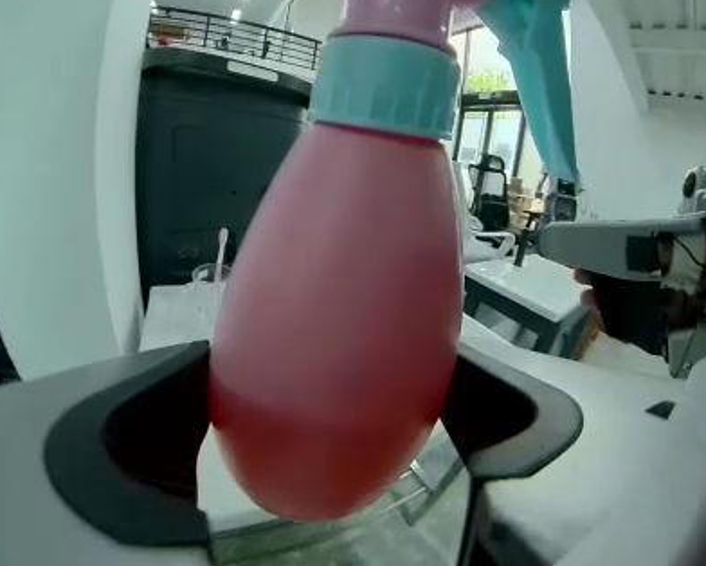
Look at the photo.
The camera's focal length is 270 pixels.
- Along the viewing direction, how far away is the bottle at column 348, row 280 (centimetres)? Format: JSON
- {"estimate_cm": 6.9}
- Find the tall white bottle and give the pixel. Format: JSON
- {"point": null}
